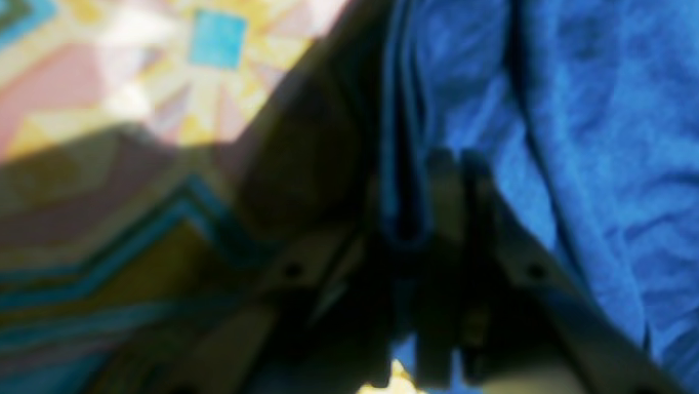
### Of the surface at (x=427, y=44) and the surface at (x=44, y=209), which lies nearer to the camera?
Closer: the surface at (x=44, y=209)

### what depth is the surface at (x=387, y=62) at
The depth is 99 millimeters.

### distance camera the surface at (x=249, y=219)
I'd estimate 97 millimeters.

